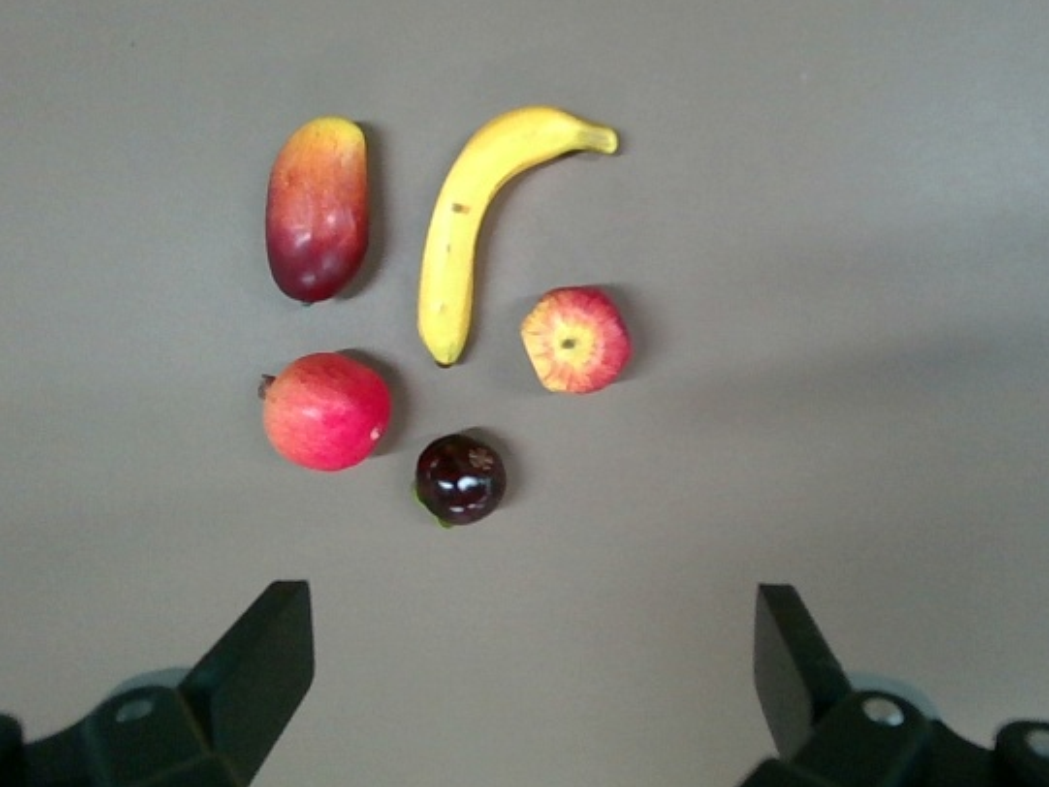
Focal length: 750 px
[request] What gripper opening do I need for the oblong red-yellow fruit @ <317, 185>?
[reply] 2.5 inches
[request] How long is the oblong red-yellow fruit @ <317, 185> in actual size?
[reply] 4.6 inches
[request] gripper aperture needed for the plain red fruit @ <326, 406>?
[reply] 3.0 inches
